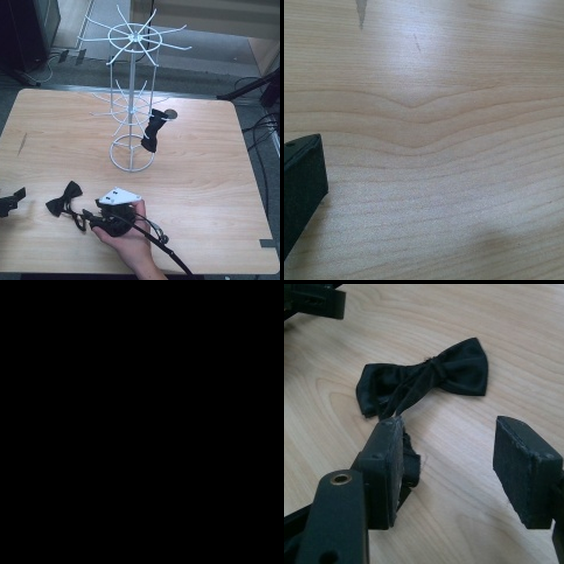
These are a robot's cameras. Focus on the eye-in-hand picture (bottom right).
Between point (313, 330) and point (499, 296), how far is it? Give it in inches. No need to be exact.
8 in
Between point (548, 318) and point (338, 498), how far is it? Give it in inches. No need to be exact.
8 in
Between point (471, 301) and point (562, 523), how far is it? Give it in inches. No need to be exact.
9 in
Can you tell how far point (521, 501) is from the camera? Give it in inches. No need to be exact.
3 in
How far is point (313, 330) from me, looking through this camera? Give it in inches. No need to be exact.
11 in
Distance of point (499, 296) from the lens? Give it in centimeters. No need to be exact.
24 cm
